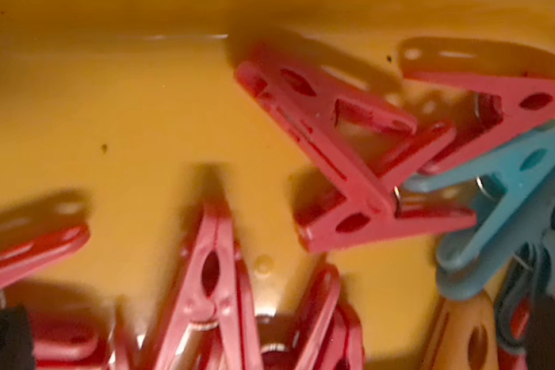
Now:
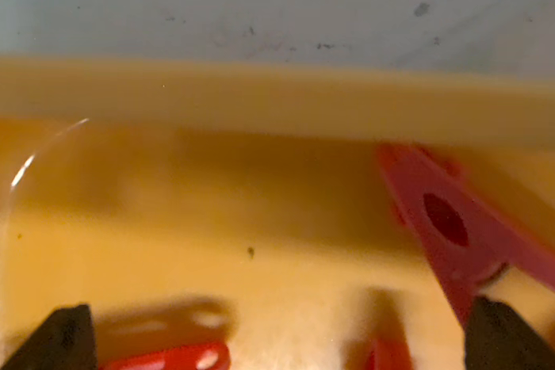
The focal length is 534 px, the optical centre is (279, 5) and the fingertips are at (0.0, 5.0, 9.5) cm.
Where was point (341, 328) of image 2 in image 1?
[177, 198]
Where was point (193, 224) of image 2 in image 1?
[53, 127]
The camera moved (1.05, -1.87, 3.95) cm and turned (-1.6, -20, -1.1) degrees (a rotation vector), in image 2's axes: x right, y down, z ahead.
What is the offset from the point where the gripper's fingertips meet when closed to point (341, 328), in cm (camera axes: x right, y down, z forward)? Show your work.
In image 1: (177, 198)
Lens distortion: small
Corrected for the turn = (177, 198) rotated by (1.6, 20, 1.1) degrees = (362, 180)
Disparity in y = 180 − 328 = -148 px
Pixels from centre = 180 − 5 = 175 px
Depth = (focal length × move down − pixels from centre × move ahead) / disparity = (534 × (-1.87) − 175 × 3.95) / (-148) = (-998.58 − 691.25) / (-148) = -1689.83 / (-148) = 11.4 cm
Right of the camera ≈ 1.3 cm
Down from the camera ≈ 6.4 cm
From the fingertips = (right, down, depth) − fingertips = (1.3, 6.4, 11.4) − (0.0, 5.0, 9.5) = (1.3, 1.4, 1.9) cm
Is that point where the fingertips would close? no
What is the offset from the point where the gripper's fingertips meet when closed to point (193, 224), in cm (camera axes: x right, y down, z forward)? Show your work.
In image 1: (53, 127)
Lens distortion: small
Corrected for the turn = (53, 127) rotated by (1.6, 20, 1.1) degrees = (250, 100)
Disparity in y = 100 − 224 = -124 px
Pixels from centre = 100 − 5 = 95 px
Depth = (focal length × move down − pixels from centre × move ahead) / disparity = (534 × (-1.87) − 95 × 3.95) / (-124) = (-998.58 − 375.25) / (-124) = -1373.83 / (-124) = 11.1 cm
Right of the camera ≈ -1.8 cm
Down from the camera ≈ 4.2 cm
From the fingertips = (right, down, depth) − fingertips = (-1.8, 4.2, 11.1) − (0.0, 5.0, 9.5) = (-1.8, -0.8, 1.6) cm
Is that point where the fingertips would close? no
